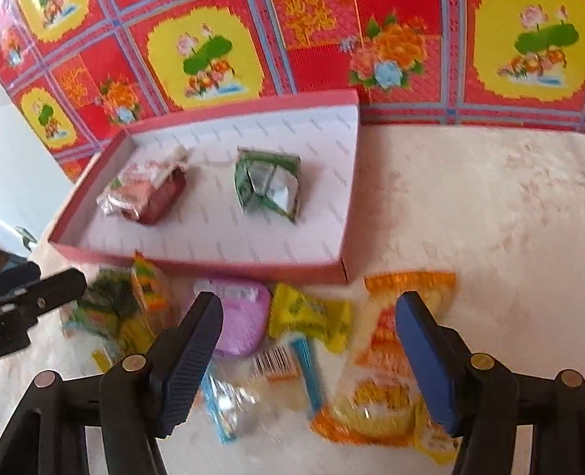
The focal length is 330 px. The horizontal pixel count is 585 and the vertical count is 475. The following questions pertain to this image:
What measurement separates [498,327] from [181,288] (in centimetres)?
19.5

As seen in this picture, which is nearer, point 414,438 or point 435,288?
point 414,438

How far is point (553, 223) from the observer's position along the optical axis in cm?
16.9

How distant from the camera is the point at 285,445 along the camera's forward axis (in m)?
0.147

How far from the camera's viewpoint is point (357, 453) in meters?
0.136

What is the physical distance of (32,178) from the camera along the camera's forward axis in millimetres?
565

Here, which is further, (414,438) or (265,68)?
(265,68)

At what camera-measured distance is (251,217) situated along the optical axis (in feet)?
0.794

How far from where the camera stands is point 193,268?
0.654ft

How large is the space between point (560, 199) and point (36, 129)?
643mm

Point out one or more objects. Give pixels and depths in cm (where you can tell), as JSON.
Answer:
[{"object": "orange bag", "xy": [390, 366], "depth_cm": 13.8}, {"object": "green packet", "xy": [267, 184], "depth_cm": 22.3}, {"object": "small yellow packet", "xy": [310, 315], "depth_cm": 16.9}, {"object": "purple tin", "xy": [241, 321], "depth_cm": 17.8}, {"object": "pink-rimmed tray", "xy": [203, 262]}]

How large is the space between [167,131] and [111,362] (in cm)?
25.3

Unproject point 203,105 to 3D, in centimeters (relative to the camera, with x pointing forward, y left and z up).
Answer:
(30.5, 9.2, 13.2)

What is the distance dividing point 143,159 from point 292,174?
0.676 feet

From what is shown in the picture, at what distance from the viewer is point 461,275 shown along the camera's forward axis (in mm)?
175

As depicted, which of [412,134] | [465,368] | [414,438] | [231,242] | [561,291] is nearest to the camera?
[465,368]

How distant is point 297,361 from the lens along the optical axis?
16.6 centimetres

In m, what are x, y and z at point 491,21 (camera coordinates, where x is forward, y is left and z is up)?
(0.169, -0.146, 0.157)
